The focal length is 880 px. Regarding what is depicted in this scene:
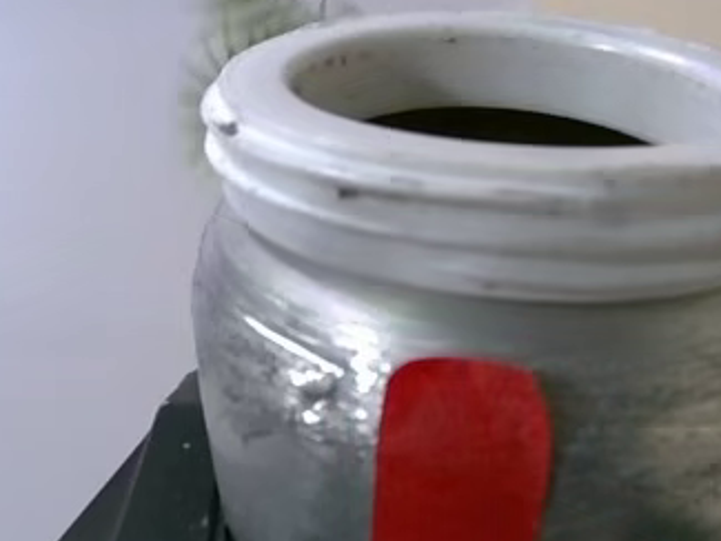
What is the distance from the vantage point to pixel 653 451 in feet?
0.177

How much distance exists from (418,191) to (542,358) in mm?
13

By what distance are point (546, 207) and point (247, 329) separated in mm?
21

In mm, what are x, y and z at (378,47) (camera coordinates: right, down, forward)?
(1, -17, 70)

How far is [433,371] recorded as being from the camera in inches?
2.08

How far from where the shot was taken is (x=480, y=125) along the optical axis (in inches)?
2.80

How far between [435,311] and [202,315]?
0.062 feet

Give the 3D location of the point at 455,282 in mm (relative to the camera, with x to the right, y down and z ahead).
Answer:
(6, 1, 53)

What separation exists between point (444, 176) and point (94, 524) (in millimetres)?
36

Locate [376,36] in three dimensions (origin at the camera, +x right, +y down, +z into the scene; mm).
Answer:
(1, -18, 69)

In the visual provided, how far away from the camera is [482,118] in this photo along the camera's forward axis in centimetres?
7.1

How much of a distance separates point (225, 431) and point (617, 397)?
2.6 centimetres

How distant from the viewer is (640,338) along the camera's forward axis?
0.054 m

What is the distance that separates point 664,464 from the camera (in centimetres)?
5.4

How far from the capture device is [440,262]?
0.174ft

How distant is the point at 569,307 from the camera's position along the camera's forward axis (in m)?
0.053

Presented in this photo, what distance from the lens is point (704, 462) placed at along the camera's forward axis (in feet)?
0.179
